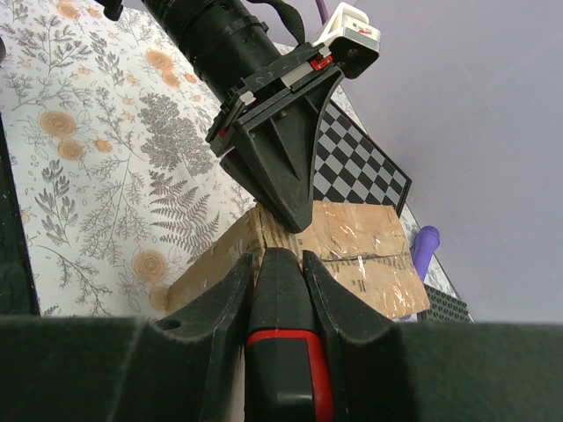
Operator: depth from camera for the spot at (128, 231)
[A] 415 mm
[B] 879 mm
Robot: A
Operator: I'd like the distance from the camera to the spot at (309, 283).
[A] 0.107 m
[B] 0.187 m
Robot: A
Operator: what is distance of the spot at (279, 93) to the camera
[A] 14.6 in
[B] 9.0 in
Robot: B
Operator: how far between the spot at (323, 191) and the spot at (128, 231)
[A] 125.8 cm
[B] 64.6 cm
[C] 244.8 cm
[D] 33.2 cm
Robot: D
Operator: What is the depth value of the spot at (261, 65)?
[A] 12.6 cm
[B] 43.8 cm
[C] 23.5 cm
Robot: C
